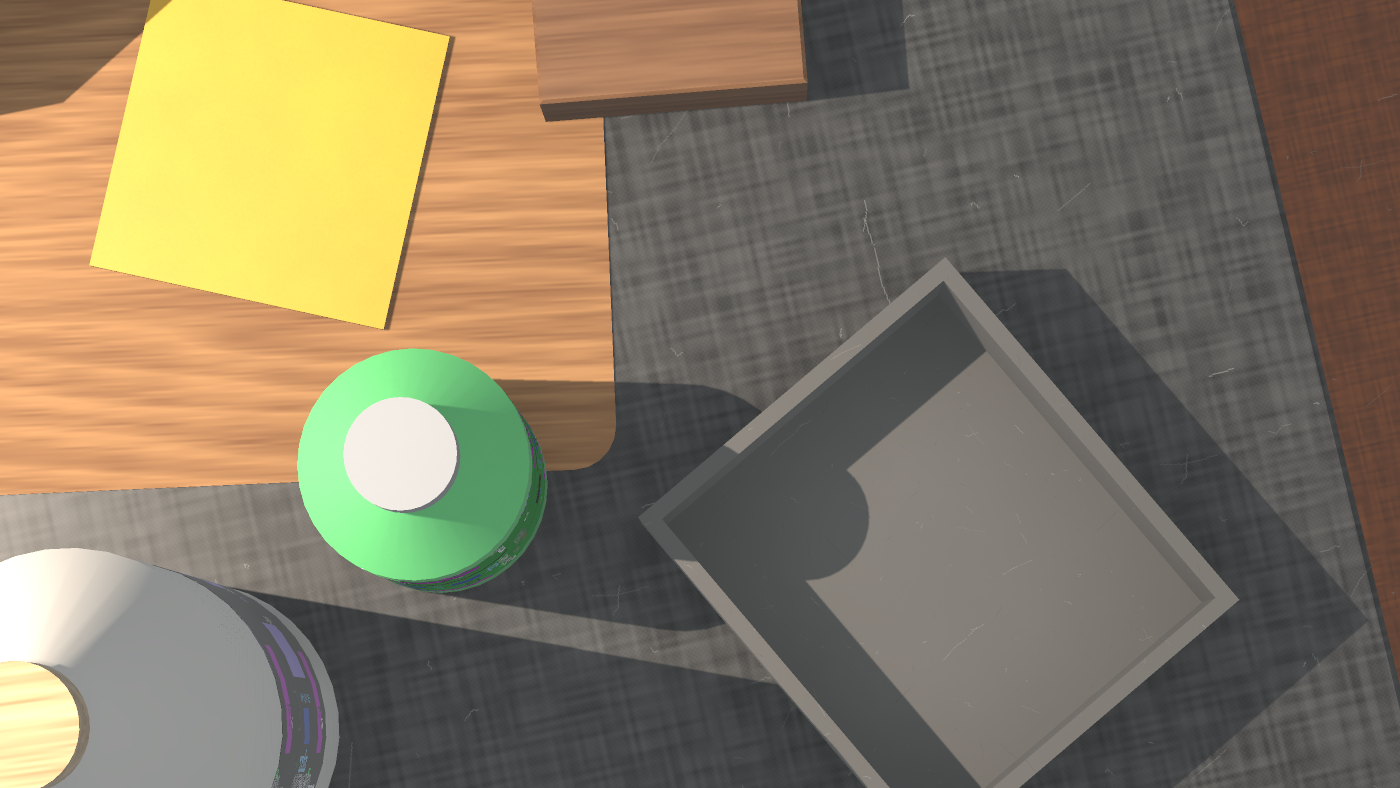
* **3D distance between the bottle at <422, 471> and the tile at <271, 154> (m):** 0.2
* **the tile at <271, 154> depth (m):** 1.3
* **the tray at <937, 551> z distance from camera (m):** 1.3
